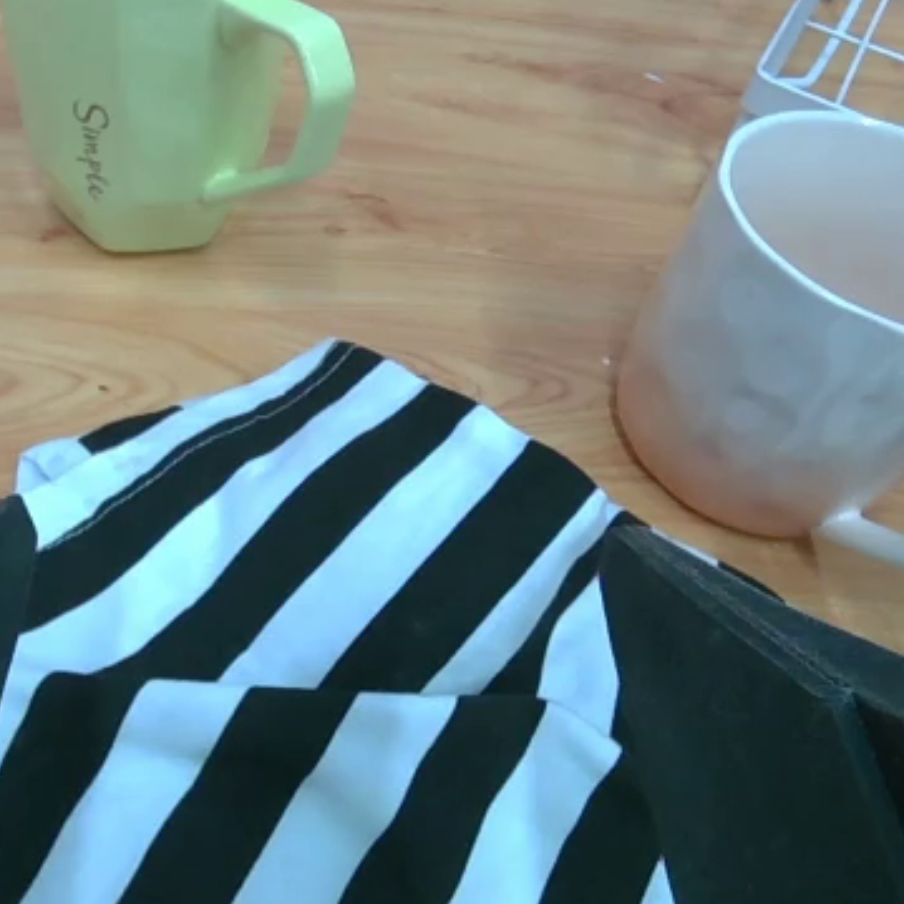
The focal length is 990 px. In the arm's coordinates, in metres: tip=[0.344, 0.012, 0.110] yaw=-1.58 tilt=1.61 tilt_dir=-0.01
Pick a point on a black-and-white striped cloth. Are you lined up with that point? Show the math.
Black-and-white striped cloth: pixel (308, 759)
Spot straight below the gripper: (281, 727)
Offset right in the image: about 0.006 m
Offset up in the image: about -0.005 m
Image right, in the arm's axes = (cos(yaw), sin(yaw)) = (cos(-1.58), sin(-1.58)) = (-0.009, -1.000)
Image up, in the arm's axes = (-sin(yaw), cos(yaw)) = (1.000, -0.009)
Move = offset right * image right + offset up * image up = 0.006 * (-0.009, -1.000) + (-0.005) * (1.000, -0.009) = (-0.005, -0.006) m
New position = tip + move = (0.344, 0.012) + (-0.005, -0.006) = (0.339, 0.006) m
Distance to move = sqrt((-0.005)^2 + (-0.006)^2) = 0.008 m
Lined up (within 0.02 m)? 0.008 < 0.02, so yes
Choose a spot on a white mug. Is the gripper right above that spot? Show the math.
White mug: pixel (761, 318)
Spot straight below the gripper: (281, 727)
Offset right in the image: about 0.107 m
Offset up in the image: about 0.089 m
Image right, in the arm's axes = (cos(yaw), sin(yaw)) = (cos(-1.58), sin(-1.58)) = (-0.009, -1.000)
Image up, in the arm's axes = (-sin(yaw), cos(yaw)) = (1.000, -0.009)
Move = offset right * image right + offset up * image up = 0.107 * (-0.009, -1.000) + 0.089 * (1.000, -0.009) = (0.088, -0.108) m
New position = tip + move = (0.344, 0.012) + (0.088, -0.108) = (0.432, -0.096) m
Distance to move = sqrt(0.088^2 + (-0.108)^2) = 0.139 m
Lined up (within 0.02 m)? 0.139 >= 0.02, so no
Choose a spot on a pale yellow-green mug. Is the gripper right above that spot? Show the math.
Pale yellow-green mug: pixel (129, 96)
Spot straight below the gripper: (281, 727)
Offset right in the image: about -0.051 m
Offset up in the image: about 0.155 m
Image right, in the arm's axes = (cos(yaw), sin(yaw)) = (cos(-1.58), sin(-1.58)) = (-0.009, -1.000)
Image up, in the arm's axes = (-sin(yaw), cos(yaw)) = (1.000, -0.009)
Move = offset right * image right + offset up * image up = -0.051 * (-0.009, -1.000) + 0.155 * (1.000, -0.009) = (0.155, 0.050) m
New position = tip + move = (0.344, 0.012) + (0.155, 0.050) = (0.499, 0.062) m
Distance to move = sqrt(0.155^2 + 0.050^2) = 0.163 m
Lined up (within 0.02 m)? 0.163 >= 0.02, so no
